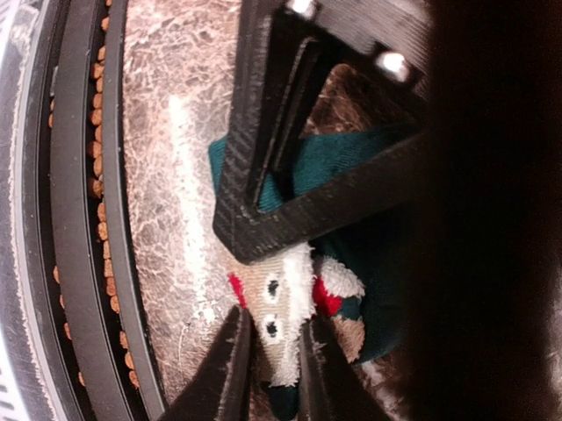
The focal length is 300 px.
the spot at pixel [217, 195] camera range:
0.08 metres
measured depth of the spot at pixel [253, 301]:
0.08 metres
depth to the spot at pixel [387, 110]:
0.10 metres
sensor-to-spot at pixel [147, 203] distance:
0.11 metres
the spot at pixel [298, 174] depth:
0.09 metres
